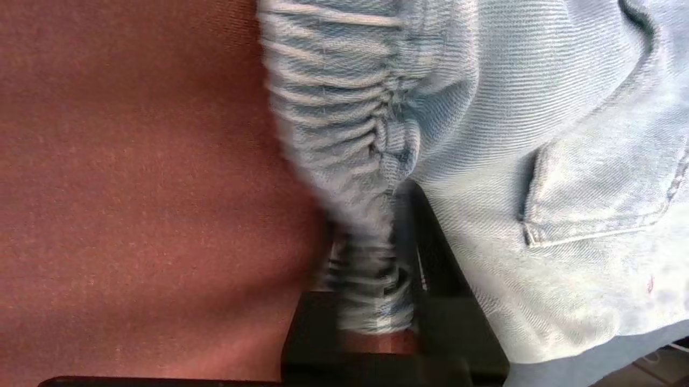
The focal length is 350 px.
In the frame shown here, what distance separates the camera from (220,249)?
122mm

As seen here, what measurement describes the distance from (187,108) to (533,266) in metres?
0.162

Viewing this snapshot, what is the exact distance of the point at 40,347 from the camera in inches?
4.31

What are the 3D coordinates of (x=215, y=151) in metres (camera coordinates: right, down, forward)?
(-0.042, -0.015, 0.113)

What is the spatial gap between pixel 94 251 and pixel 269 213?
0.180 feet

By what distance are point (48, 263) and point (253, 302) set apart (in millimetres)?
65

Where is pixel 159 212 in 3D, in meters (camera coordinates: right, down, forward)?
(-0.059, 0.004, 0.111)

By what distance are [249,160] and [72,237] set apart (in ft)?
0.186

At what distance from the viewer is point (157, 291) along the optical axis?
118mm

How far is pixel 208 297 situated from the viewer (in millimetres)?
126

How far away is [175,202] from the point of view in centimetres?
11.2

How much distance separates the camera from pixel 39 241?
0.101 meters

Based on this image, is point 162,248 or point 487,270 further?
point 487,270

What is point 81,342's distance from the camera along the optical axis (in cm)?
11.3

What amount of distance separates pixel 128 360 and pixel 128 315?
0.059ft

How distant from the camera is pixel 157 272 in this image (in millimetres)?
116

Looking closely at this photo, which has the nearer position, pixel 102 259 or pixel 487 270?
pixel 102 259

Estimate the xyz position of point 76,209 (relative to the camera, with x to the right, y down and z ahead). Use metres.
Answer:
(-0.078, 0.003, 0.102)

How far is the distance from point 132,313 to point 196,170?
53 millimetres

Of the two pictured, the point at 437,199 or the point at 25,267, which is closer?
the point at 25,267

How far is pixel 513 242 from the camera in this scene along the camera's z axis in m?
0.161
